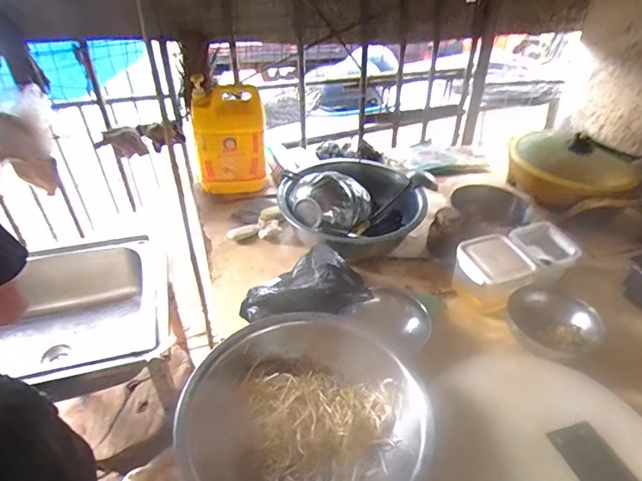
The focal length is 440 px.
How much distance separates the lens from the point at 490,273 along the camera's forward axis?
90.4 centimetres

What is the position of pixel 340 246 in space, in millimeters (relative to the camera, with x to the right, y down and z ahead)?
(44, 14, 980)

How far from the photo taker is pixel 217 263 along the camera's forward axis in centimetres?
108.3

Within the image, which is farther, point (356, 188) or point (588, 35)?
point (588, 35)

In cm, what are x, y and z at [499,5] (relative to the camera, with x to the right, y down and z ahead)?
(53.6, -70.7, 133.3)

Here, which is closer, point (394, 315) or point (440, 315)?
point (394, 315)

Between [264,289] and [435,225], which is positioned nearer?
[264,289]

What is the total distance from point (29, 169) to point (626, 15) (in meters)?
1.676

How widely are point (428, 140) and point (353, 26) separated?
48.1cm

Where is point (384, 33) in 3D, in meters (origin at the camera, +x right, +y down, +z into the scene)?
(0.192, -0.624, 1.334)

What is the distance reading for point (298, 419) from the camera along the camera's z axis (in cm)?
71.0

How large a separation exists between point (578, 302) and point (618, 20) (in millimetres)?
946

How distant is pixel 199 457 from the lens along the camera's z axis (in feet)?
2.215

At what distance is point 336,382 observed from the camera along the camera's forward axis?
0.781 m

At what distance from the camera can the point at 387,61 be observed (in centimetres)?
137.8

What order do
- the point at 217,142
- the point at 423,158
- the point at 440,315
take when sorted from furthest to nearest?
the point at 423,158 → the point at 217,142 → the point at 440,315

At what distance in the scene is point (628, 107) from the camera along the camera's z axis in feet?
4.323

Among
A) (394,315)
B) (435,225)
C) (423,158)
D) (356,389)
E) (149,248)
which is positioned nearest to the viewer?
(356,389)

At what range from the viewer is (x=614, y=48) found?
4.354ft

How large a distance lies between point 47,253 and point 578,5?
1.827 meters

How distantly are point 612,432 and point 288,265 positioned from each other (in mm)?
682

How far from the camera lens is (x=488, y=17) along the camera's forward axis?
134.2 cm

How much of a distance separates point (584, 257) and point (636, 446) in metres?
0.565
